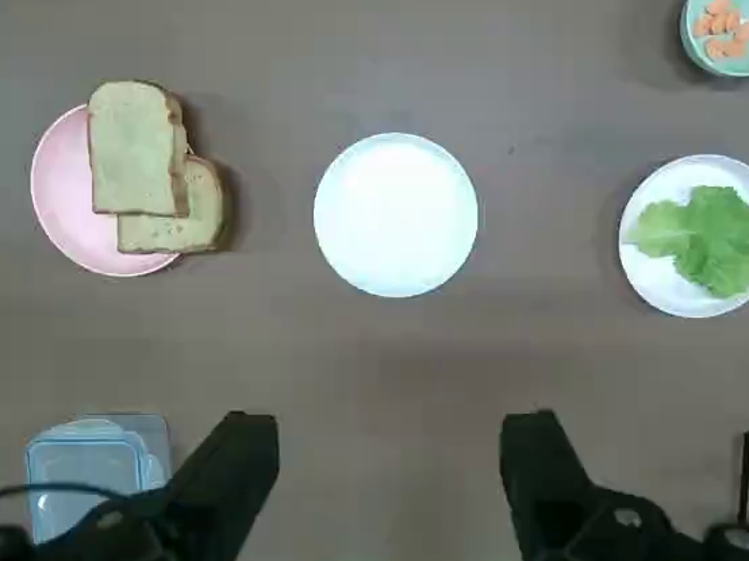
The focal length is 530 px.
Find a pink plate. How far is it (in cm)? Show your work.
Pixel: (64, 203)
Edge pixels: (43, 136), (132, 276)
Span in the image = sqrt((132 - 43)^2 + (276 - 136)^2) = 166 px
Physical span: about 18.4 cm
Depth = focal length * physical span / span in the image = 530 * 18.4 / 166 = 58.7 cm
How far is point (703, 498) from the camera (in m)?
0.649
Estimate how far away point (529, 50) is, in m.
0.583
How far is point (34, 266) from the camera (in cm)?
63.3
